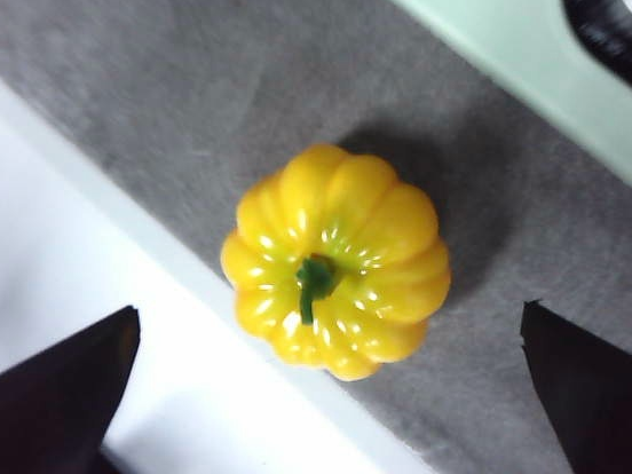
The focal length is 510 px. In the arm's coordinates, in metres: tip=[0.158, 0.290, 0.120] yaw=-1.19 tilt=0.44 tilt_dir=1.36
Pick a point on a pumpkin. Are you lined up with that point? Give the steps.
Pumpkin: at (334, 261)
Spot straight below the gripper: (383, 273)
Offset right in the image ~ -0.016 m
Offset up in the image ~ 0.002 m
Image right, in the arm's axes = (cos(yaw), sin(yaw)) = (cos(-1.19), sin(-1.19)) = (0.372, -0.928)
Image up, in the arm's axes = (-sin(yaw), cos(yaw)) = (0.928, 0.372)
Move = offset right * image right + offset up * image up = -0.016 * (0.372, -0.928) + 0.002 * (0.928, 0.372) = (-0.004, 0.016) m
Goal = tip + move = (0.158, 0.290) + (-0.004, 0.016) = (0.154, 0.306) m
Length of the move = sqrt((-0.004)**2 + 0.016**2) = 0.016 m
Lined up (within 0.02 m)? 0.016 < 0.02, so yes
